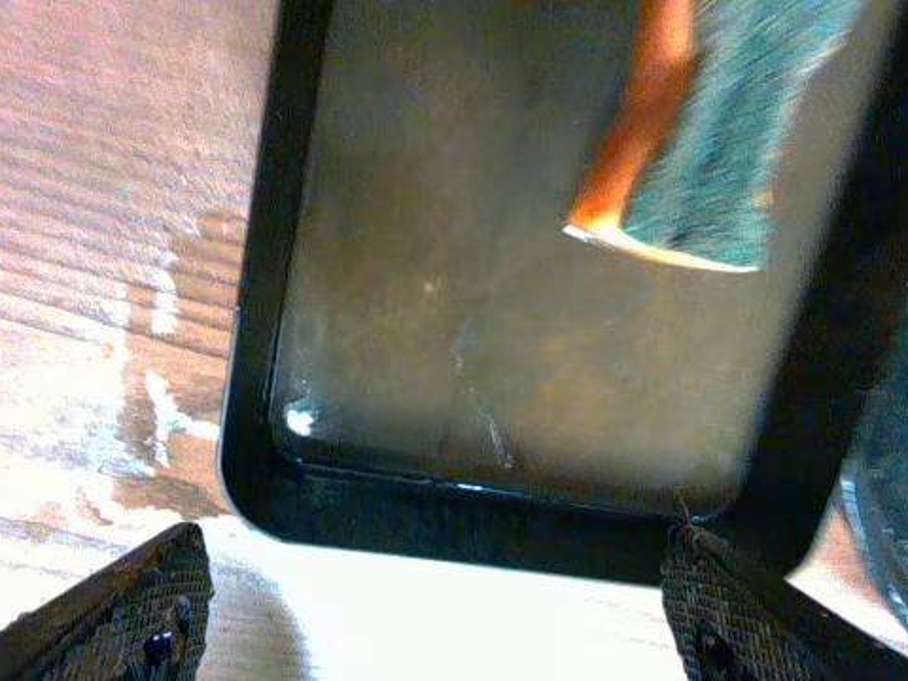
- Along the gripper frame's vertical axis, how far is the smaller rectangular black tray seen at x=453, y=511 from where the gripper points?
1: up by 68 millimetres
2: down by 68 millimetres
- 2
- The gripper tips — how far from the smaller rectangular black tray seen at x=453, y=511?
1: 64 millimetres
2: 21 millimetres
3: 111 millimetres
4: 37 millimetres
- 3
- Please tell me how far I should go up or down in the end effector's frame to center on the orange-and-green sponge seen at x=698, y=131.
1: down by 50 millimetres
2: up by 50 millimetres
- 2
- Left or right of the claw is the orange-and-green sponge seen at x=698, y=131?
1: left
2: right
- 2
